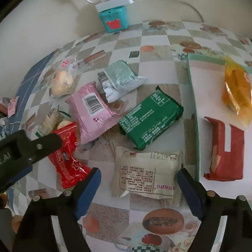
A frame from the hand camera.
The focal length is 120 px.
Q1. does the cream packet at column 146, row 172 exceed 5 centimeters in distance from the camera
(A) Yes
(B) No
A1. A

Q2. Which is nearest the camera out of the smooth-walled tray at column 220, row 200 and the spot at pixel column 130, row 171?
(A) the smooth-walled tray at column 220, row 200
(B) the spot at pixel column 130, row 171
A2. A

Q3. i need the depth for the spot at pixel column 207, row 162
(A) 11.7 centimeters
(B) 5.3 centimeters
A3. A

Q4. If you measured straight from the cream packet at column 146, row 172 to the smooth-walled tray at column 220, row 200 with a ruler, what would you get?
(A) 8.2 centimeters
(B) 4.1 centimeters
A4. A

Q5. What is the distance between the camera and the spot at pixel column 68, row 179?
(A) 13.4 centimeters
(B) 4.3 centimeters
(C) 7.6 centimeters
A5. A

